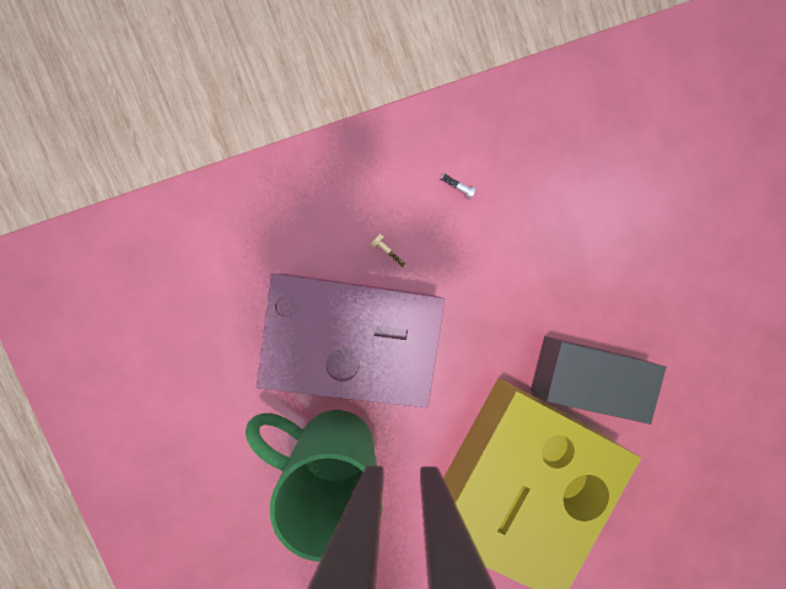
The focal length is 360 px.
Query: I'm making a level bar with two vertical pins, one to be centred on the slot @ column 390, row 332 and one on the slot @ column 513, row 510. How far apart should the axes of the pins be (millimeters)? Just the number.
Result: 191
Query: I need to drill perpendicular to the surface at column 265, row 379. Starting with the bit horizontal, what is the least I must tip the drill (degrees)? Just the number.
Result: 90
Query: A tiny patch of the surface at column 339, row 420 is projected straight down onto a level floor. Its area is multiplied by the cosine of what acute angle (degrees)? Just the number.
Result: 87
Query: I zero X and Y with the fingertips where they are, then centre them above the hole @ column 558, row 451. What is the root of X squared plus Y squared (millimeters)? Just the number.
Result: 187
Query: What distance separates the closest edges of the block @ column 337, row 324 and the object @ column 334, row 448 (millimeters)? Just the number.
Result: 23
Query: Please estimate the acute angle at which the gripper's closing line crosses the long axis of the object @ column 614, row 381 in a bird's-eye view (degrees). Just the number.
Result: 14
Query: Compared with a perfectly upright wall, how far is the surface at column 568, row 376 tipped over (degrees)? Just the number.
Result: 90
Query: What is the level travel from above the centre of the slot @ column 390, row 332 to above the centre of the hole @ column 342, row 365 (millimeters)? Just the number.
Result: 46
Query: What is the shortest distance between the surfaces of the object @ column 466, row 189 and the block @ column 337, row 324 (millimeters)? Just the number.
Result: 93
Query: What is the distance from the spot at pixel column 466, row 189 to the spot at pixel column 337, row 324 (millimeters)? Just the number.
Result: 168
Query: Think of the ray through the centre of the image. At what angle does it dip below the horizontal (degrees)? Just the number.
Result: 84
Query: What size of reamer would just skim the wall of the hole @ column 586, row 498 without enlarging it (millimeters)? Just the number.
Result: 43
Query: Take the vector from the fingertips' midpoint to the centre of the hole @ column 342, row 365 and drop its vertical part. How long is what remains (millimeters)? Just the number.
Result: 32
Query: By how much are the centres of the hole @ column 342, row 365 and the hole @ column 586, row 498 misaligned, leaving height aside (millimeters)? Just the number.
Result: 246
